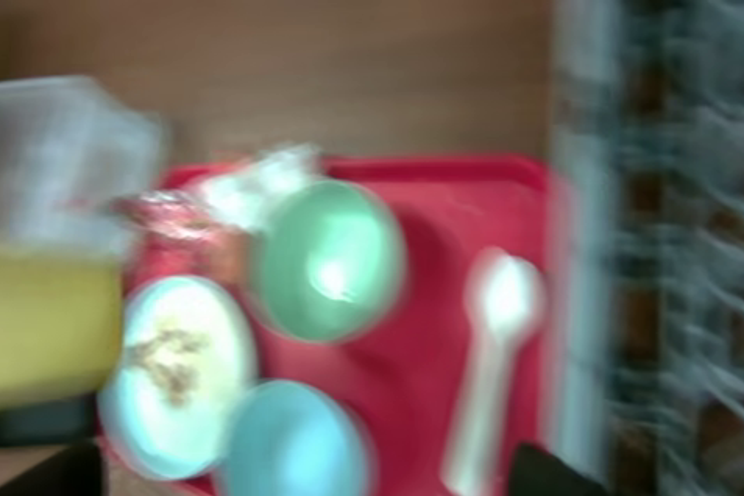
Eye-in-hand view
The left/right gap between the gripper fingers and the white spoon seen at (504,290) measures 12.8 centimeters to the right.
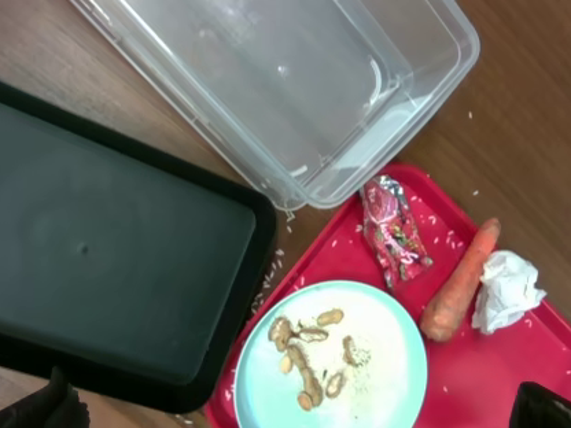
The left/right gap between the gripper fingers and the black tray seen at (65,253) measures 18.4 centimeters to the left.
